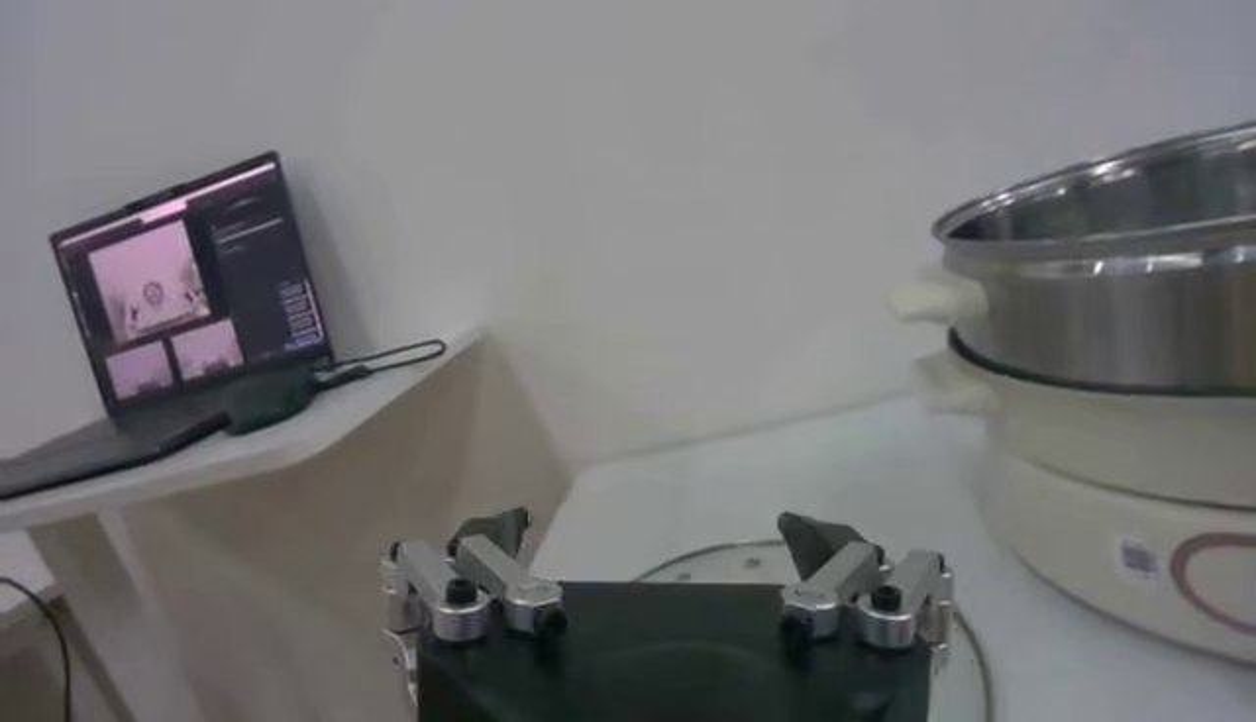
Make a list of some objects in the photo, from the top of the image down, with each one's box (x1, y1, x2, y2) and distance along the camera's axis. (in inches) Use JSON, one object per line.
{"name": "stainless steel steamer pot", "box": [895, 124, 1256, 394], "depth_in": 11.3}
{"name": "white electric cooker", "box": [891, 124, 1256, 661], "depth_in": 12.0}
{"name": "black laptop", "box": [0, 153, 332, 498], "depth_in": 31.4}
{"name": "black computer mouse", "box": [224, 369, 316, 436], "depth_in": 21.5}

